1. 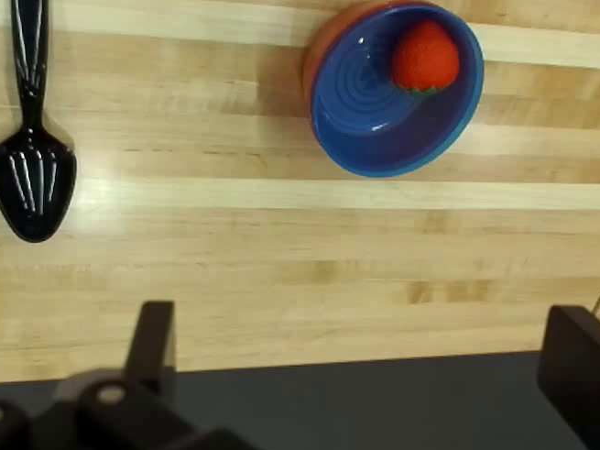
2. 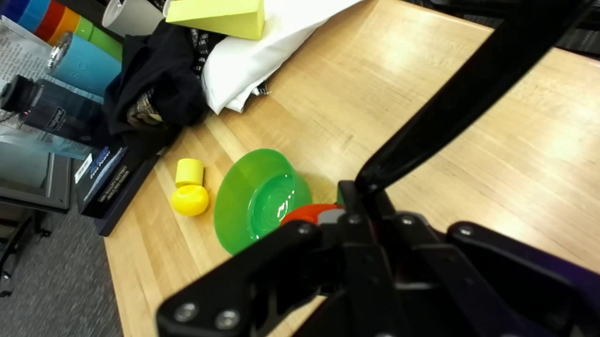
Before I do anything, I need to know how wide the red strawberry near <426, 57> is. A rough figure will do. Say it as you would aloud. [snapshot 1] four centimetres
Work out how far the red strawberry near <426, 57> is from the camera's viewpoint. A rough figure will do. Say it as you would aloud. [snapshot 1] forty-three centimetres
